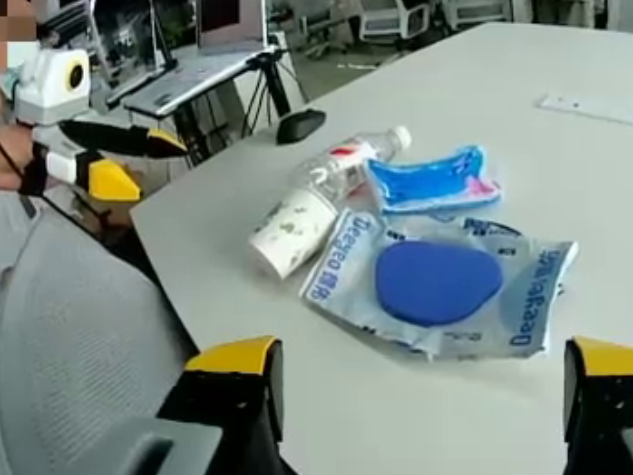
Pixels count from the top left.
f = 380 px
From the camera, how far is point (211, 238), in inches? About 19.4in from the camera.
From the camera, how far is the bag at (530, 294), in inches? About 9.2in from the camera.
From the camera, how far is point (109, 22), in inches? About 153.9in from the camera.
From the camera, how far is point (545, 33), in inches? About 31.8in from the camera.
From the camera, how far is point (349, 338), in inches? About 12.2in from the camera.
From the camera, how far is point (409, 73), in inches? About 30.7in from the camera.
